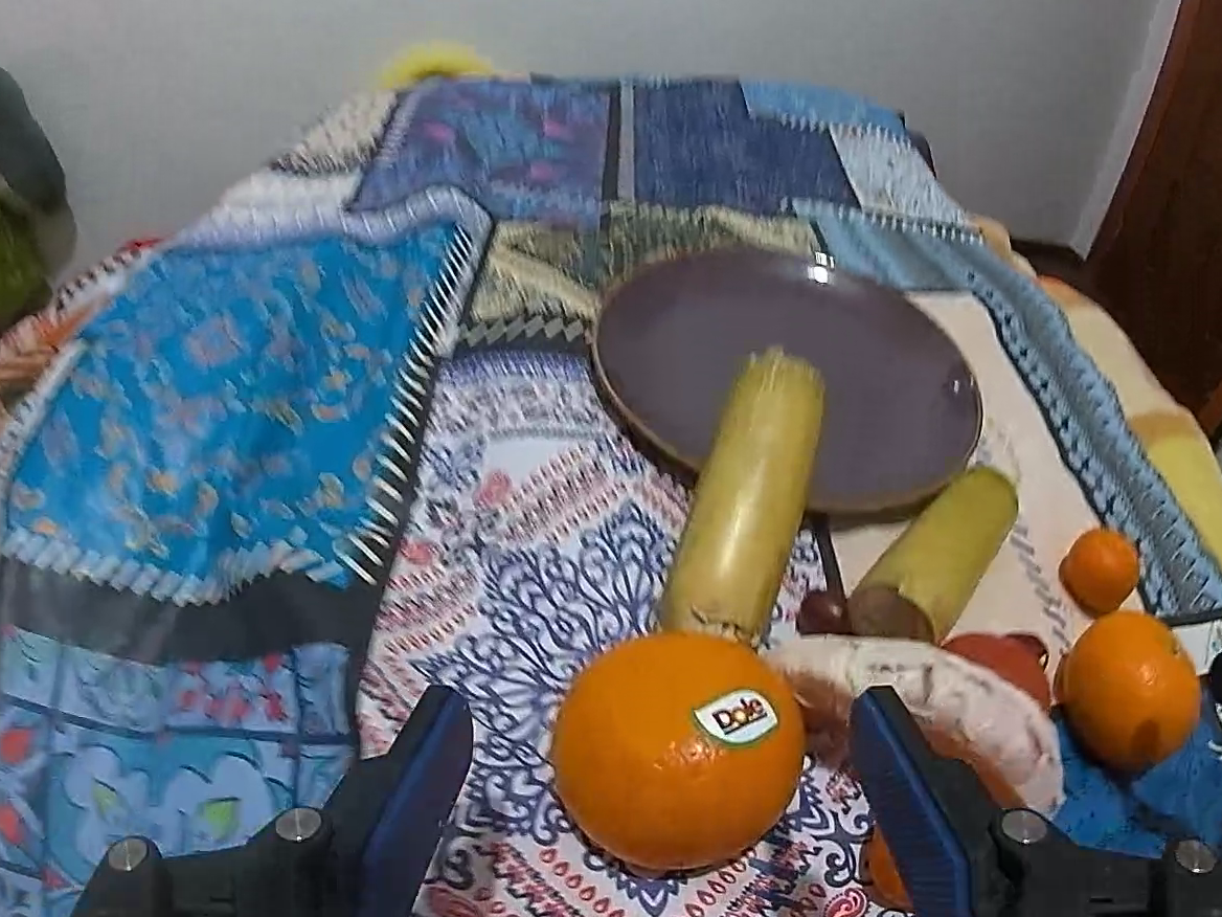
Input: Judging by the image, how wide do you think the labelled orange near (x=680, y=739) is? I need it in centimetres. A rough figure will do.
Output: 6
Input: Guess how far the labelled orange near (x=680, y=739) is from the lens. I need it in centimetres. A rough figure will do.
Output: 14
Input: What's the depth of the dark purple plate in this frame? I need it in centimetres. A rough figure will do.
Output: 31
